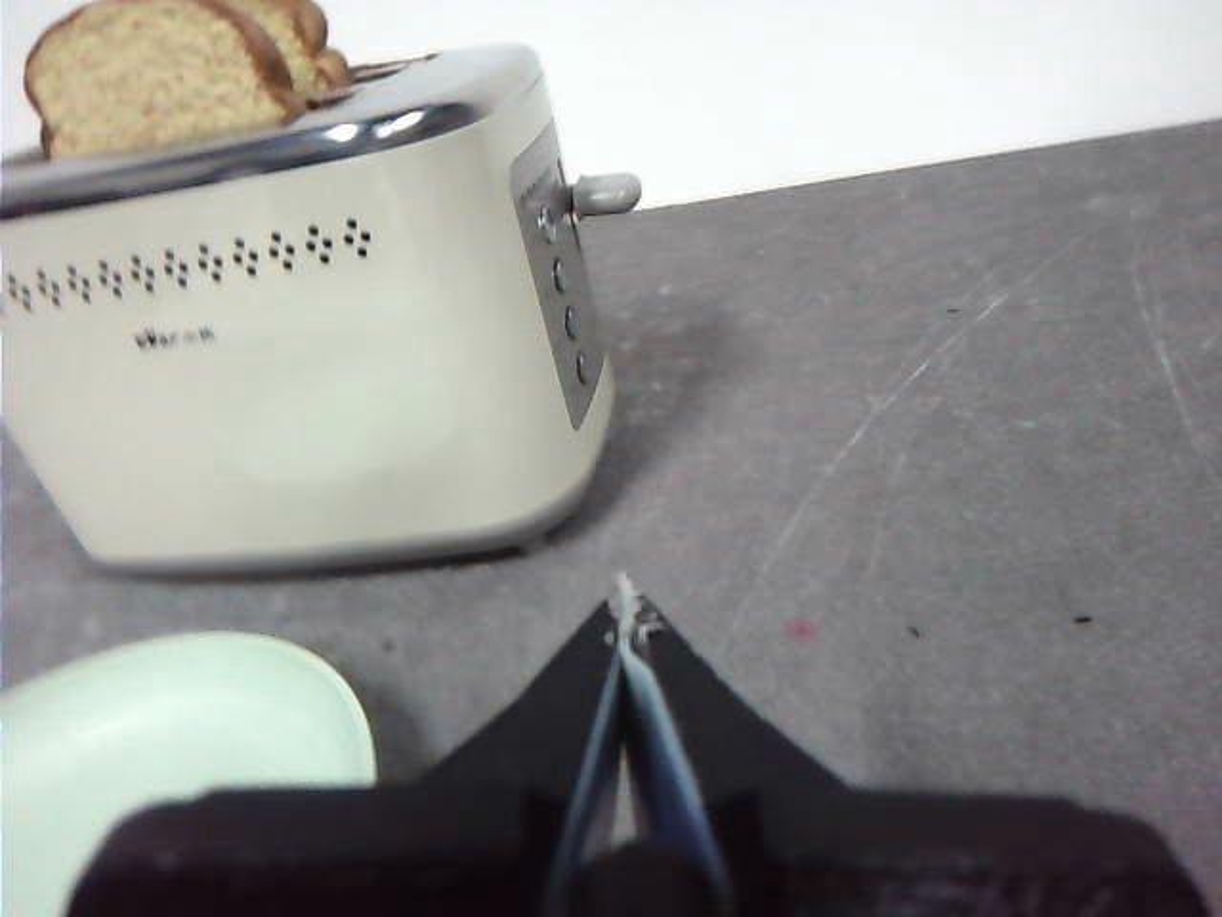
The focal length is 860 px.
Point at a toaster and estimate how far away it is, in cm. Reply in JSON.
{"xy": [287, 325], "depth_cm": 30.0}
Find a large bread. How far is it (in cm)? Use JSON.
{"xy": [149, 77], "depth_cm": 31.7}
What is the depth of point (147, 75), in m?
0.32
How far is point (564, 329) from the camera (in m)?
0.35
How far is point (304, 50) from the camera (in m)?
0.35
